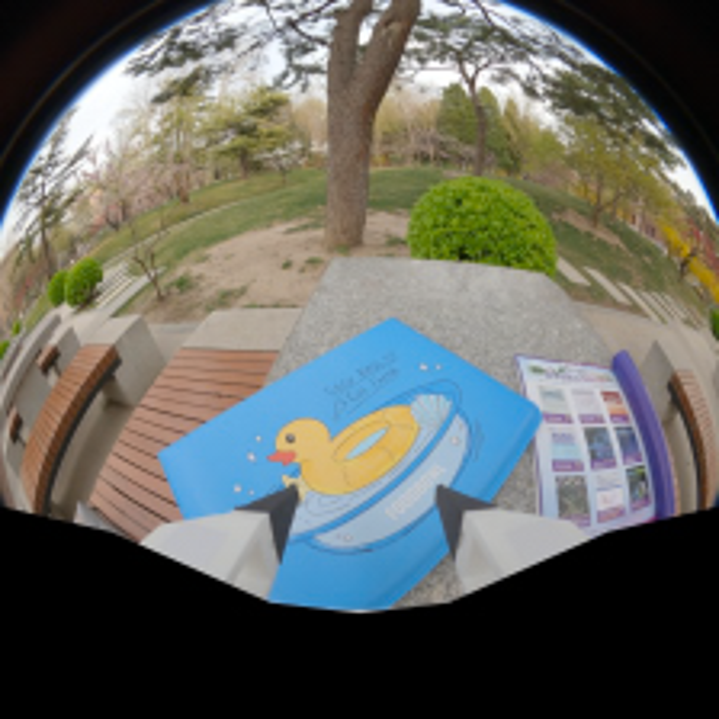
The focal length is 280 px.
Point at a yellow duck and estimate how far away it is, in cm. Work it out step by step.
Pixel: (325, 463)
Edge pixels: (281, 462), (408, 443)
Size in pixels = √((408 - 281)² + (462 - 443)²) = 128 px
True size ≈ 11.0 cm
Distance = focal length × true size / size in pixels = 280 × 11.0 / 128 = 24.1 cm
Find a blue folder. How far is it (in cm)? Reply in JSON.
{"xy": [367, 431], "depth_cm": 24.4}
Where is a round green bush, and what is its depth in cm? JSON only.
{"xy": [486, 219], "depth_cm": 121.4}
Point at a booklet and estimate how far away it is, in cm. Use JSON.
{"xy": [576, 444], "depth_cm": 23.1}
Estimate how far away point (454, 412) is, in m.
0.26
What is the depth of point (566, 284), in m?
2.29
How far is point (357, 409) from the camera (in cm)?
26.4
